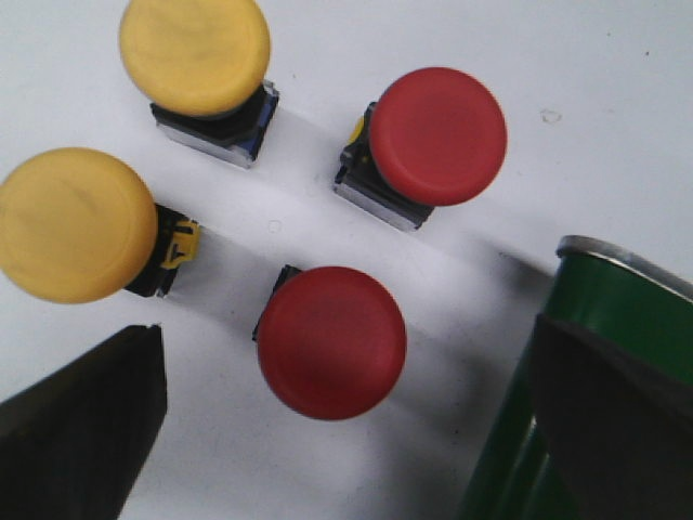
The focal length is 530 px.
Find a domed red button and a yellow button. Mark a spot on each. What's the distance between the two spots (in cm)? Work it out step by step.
Domed red button: at (330, 330), depth ≈ 13.5 cm
Yellow button: at (78, 213), depth ≈ 13.0 cm
Gap in the image plane ≈ 6.8 cm
Depth gap = 13.5 - 13.0 = 0.5 cm
Distance = √(gap in the image plane² + depth gap²) = √(6.8² + 0.5²) = 6.8 cm
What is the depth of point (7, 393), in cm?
19.1
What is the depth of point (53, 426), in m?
0.067
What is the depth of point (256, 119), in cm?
18.2
